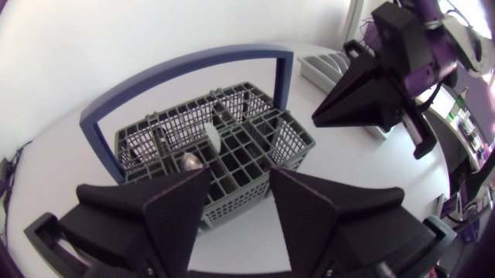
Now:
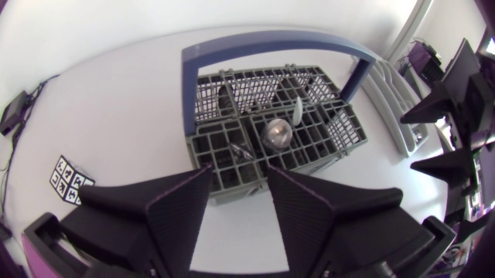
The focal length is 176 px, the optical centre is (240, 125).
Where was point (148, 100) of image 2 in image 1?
hidden
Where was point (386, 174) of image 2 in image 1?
[367, 163]
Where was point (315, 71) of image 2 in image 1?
[244, 88]
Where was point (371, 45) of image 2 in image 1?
[323, 42]
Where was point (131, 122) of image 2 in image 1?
[96, 179]
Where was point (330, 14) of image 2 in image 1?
[271, 24]
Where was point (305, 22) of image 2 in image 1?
[248, 39]
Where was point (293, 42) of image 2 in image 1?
[162, 76]
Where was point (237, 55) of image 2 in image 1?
[116, 107]
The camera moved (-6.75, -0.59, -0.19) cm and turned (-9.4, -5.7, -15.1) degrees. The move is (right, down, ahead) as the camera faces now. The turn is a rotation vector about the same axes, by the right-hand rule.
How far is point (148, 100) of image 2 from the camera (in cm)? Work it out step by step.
Match in image 1: hidden, so can't triangulate
Estimated depth ≈ 32.8 cm
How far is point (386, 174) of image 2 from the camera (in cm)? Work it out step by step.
Match in image 1: (367, 163)
Lens distortion: too large to triangulate
Estimated depth ≈ 29.5 cm
